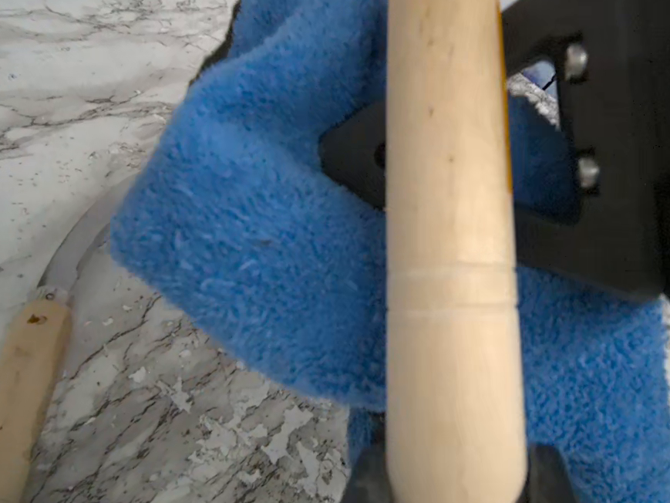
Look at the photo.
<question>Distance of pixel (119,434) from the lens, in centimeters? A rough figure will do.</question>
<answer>25</answer>
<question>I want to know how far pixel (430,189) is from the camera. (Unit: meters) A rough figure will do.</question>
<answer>0.08</answer>
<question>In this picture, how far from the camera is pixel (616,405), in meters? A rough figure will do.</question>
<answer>0.10</answer>
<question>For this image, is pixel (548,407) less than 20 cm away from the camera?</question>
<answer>yes</answer>
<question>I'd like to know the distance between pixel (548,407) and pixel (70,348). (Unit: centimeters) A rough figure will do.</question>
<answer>23</answer>
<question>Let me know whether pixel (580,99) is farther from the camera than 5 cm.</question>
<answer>yes</answer>
